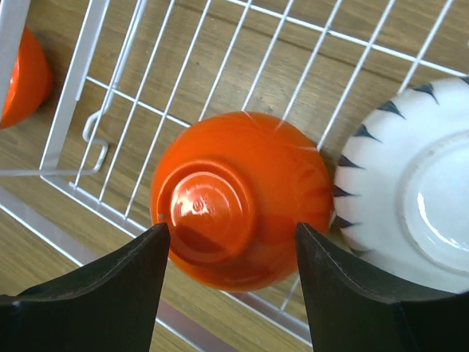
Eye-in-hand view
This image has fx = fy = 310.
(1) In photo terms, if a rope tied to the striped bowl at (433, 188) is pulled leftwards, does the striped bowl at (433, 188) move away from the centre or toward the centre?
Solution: toward the centre
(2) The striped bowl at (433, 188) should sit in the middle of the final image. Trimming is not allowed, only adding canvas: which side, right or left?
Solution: right
